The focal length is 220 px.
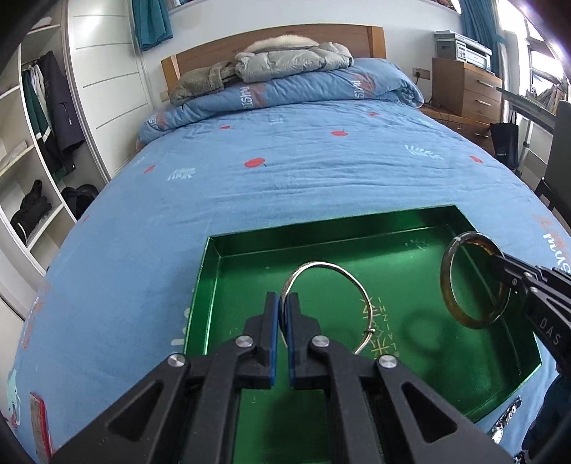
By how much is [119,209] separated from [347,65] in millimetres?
1173

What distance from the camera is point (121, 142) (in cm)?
101.4

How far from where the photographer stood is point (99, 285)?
0.245 metres

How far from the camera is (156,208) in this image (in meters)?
0.361

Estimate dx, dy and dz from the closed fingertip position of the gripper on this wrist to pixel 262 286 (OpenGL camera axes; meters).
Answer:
(-0.019, -0.010, -0.081)

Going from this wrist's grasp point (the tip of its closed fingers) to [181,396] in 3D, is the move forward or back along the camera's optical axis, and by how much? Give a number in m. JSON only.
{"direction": "back", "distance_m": 0.082}

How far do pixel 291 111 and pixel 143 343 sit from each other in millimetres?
862

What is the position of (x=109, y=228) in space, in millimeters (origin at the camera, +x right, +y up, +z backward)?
(-366, 25, -357)

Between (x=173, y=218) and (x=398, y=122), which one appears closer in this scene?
(x=173, y=218)

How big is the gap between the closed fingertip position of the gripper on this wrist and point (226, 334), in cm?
8.4

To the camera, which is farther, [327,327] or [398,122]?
[398,122]

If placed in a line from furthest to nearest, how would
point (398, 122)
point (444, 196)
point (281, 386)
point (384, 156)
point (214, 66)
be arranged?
point (214, 66) → point (398, 122) → point (384, 156) → point (444, 196) → point (281, 386)

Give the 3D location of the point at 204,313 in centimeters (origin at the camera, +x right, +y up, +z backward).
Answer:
(-7.0, -6.6, -18.1)

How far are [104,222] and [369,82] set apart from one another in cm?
119.9

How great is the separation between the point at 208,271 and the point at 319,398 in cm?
15.4

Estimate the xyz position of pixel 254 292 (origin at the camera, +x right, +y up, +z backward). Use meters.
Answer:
(-0.027, -0.051, -0.207)

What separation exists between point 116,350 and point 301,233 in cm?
24.9

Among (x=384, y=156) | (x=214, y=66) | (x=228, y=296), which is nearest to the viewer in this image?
(x=228, y=296)

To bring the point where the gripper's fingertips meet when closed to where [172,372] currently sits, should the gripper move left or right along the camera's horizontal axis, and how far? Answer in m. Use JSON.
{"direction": "left", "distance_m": 0.034}

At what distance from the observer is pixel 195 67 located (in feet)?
3.516

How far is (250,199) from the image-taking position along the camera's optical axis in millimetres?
324

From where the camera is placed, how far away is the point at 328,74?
82.2 centimetres

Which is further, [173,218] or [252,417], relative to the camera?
[173,218]

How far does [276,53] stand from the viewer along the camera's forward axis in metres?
0.783

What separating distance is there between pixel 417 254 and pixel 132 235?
1.386 ft

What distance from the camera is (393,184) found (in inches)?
12.32

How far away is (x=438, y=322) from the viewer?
0.490ft
